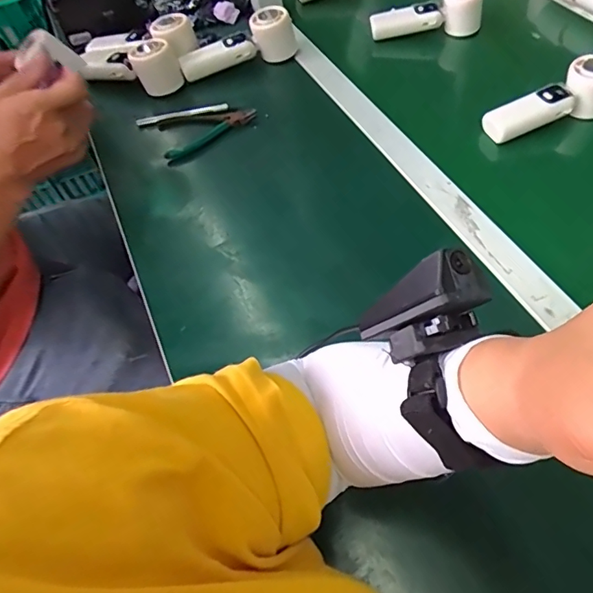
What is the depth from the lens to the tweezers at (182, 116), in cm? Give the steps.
Edge pixels: (135, 124), (229, 106)
Real span across the view: about 12.7 cm
Apparent span = sqrt((229 - 135)^2 + (124 - 106)^2) = 96 px
Focal length: about 490 px
Distance = focal length * real span / apparent span = 490 * 12.7 / 96 = 64.8 cm
